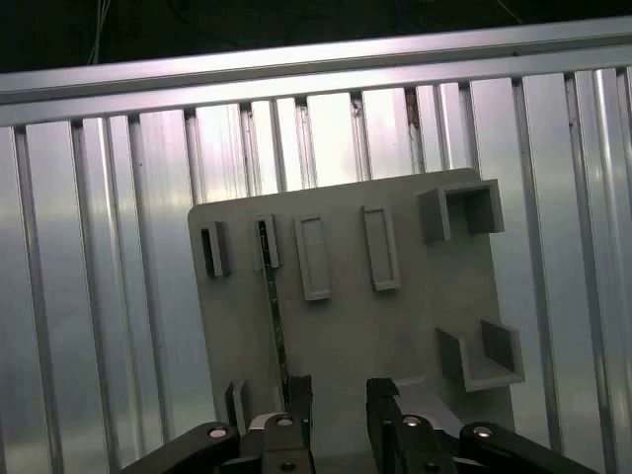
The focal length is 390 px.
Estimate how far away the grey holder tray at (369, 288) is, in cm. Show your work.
Physical size ≈ 20.5 cm
Edge pixels: (207, 346), (497, 306)
Apparent size = sqrt((497 - 207)^2 + (346 - 306)^2) = 293 px
Depth = focal length * physical size / apparent size = 390 * 20.5 / 293 = 27.3 cm
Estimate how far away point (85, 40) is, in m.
1.075
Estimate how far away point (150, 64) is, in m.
0.275
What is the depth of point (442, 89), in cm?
28.3
